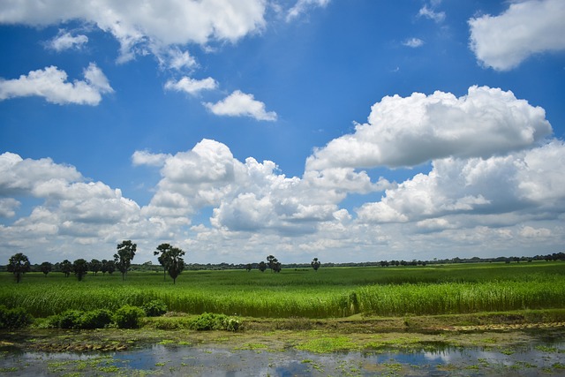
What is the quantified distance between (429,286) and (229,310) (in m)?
15.5

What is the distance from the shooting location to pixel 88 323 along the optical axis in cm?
2527

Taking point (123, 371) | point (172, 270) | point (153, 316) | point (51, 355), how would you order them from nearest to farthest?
point (123, 371)
point (51, 355)
point (153, 316)
point (172, 270)

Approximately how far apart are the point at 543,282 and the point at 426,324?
1460 centimetres

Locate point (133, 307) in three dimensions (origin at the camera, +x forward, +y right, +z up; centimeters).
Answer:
(2608, -975, -781)

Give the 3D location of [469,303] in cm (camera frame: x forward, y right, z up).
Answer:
(2677, 1256, -772)

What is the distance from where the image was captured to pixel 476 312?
86.2ft

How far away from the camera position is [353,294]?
28.5 metres

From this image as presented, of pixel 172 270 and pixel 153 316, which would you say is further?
pixel 172 270

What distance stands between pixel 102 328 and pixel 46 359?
8626 millimetres

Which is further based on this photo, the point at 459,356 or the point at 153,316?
the point at 153,316

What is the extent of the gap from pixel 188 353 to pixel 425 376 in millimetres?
10144

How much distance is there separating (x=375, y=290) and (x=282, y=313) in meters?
6.93

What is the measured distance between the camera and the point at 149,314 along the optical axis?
94.5 feet

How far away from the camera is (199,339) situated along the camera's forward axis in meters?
21.4

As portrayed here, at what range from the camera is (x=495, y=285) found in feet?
95.1

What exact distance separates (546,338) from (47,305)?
3226cm

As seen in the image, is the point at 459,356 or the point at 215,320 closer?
the point at 459,356

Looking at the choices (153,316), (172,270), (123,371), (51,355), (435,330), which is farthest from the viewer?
(172,270)

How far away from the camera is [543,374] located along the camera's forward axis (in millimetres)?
13320

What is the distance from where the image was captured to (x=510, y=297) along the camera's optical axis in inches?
1067

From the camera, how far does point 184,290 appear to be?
3653 cm

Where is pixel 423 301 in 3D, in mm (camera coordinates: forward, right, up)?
(26688, 9442, -7578)
